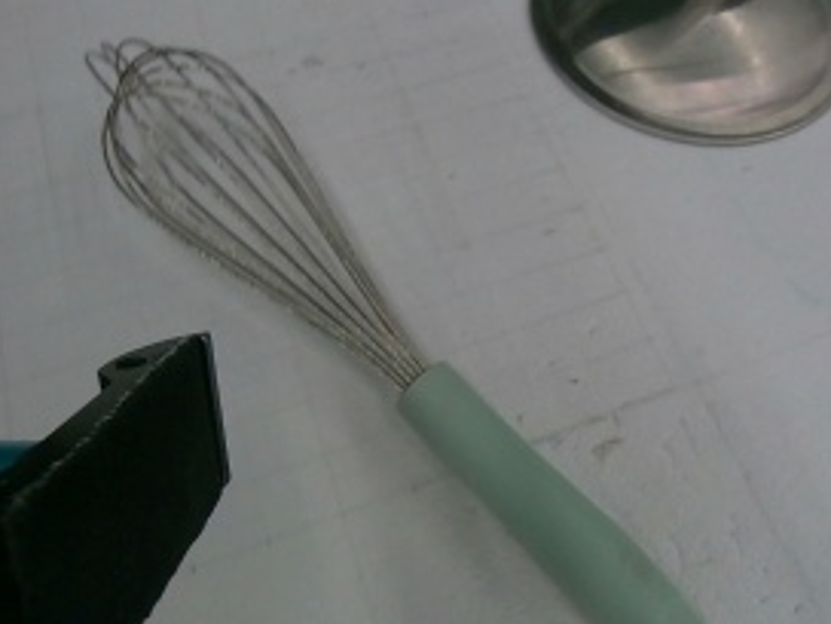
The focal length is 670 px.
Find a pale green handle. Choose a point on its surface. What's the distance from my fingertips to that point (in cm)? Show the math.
Where the fingertips would meet: pixel (516, 368), depth ~ 11.2 cm
Pale green handle: pixel (615, 582), depth ~ 18.3 cm
Ahead = object depth - fingertip depth = 18.3 - 11.2 = 7.1 cm
Right of the fingertips ~ 3.3 cm
Down from the fingertips ~ 6.3 cm
Total distance = sqrt(ahead**2 + right**2 + down**2) = sqrt(7.1**2 + 3.3**2 + 6.3**2) = 10.0 cm
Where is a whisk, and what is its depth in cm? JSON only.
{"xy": [209, 169], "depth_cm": 25.7}
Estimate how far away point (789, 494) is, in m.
0.215
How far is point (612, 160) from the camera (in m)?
0.266
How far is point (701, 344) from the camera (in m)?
0.235
